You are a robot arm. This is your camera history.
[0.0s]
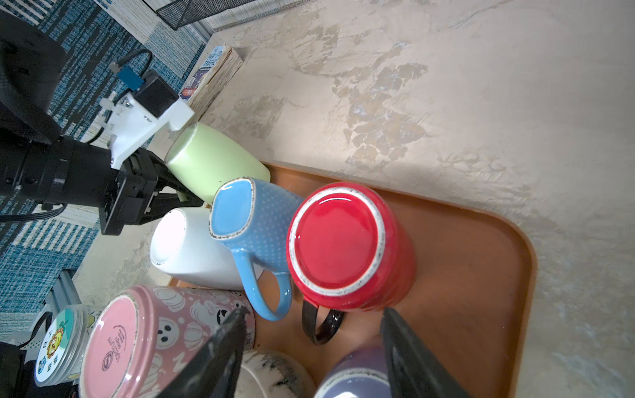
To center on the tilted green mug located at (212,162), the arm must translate left.
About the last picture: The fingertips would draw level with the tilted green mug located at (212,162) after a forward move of 17.9 cm.
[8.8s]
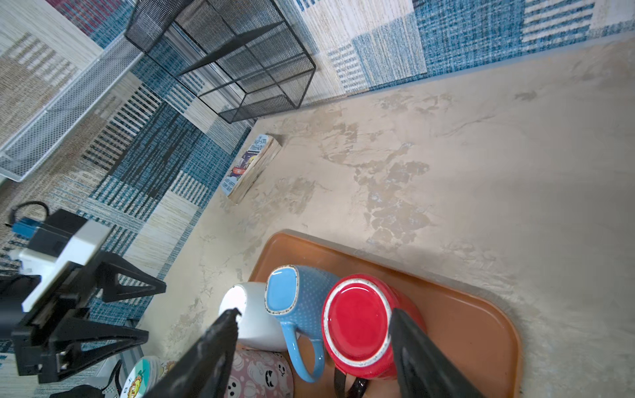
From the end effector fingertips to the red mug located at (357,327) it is 13.7 cm.
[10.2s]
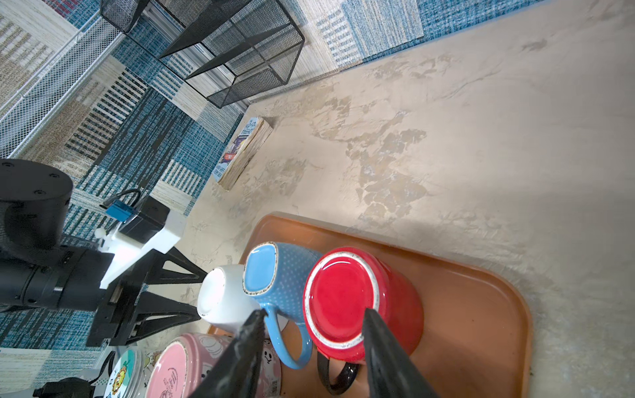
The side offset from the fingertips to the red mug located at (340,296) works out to 2.4 cm to the right.
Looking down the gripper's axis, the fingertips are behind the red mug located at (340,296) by 6.9 cm.
